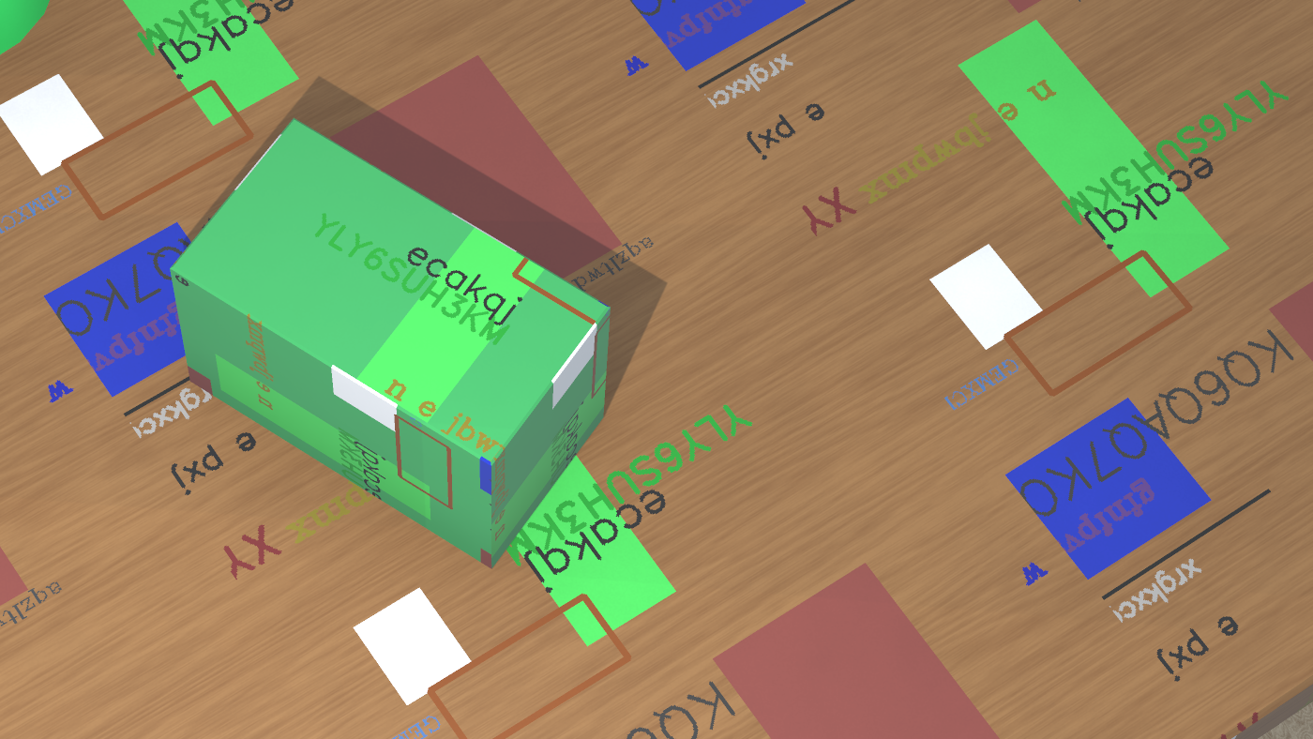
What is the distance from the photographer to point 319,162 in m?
1.064

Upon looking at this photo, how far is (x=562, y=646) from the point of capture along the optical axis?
1082 mm

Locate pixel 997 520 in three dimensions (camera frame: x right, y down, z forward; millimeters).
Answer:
(110, 49, 1107)

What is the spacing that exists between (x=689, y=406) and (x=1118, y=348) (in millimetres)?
144

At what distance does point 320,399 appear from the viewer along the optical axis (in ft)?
3.479

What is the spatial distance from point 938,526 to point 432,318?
18.3 cm

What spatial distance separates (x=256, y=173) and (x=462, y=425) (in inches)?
4.23

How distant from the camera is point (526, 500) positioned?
108.4 centimetres

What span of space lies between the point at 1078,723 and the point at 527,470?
190 mm

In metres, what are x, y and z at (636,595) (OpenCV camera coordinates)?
(-0.006, 0.072, 1.090)

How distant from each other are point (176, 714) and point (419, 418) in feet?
0.417

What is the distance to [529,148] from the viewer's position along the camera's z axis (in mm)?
1162

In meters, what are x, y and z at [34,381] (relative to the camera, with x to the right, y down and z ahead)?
(-0.202, 0.004, 1.115)

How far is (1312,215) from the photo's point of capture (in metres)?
1.163

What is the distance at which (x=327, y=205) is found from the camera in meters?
1.058

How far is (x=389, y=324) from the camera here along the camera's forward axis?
40.96 inches

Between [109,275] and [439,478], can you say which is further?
[109,275]

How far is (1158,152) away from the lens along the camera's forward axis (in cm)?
117.1

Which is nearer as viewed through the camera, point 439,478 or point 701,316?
point 439,478

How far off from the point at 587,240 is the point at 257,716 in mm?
198

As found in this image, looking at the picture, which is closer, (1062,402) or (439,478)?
(439,478)
